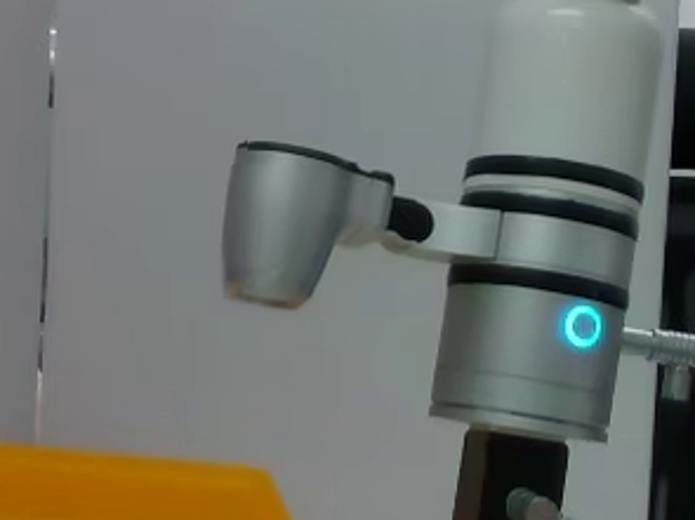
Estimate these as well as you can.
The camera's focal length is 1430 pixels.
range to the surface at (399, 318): 89 cm.
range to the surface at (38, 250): 94 cm.
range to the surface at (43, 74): 94 cm.
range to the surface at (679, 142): 187 cm.
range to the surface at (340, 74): 90 cm.
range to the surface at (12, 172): 91 cm.
